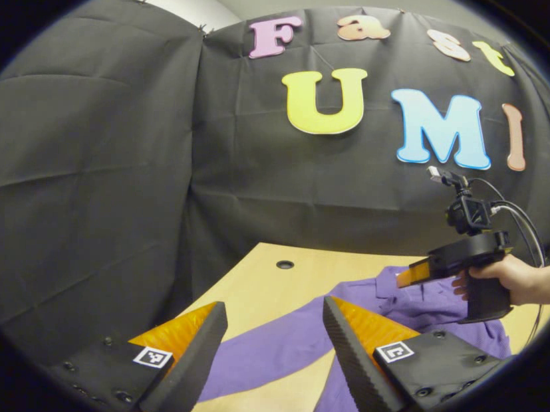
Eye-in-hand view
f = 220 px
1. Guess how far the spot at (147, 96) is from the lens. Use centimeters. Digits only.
70.5
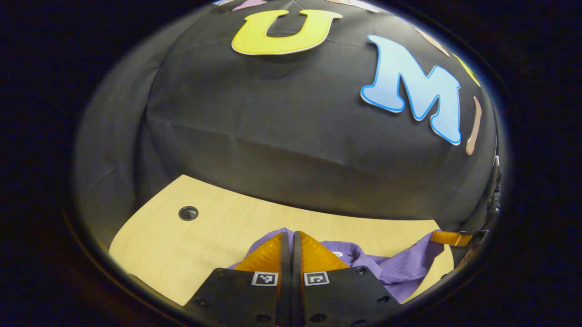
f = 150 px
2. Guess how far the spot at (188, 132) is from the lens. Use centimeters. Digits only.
40.2
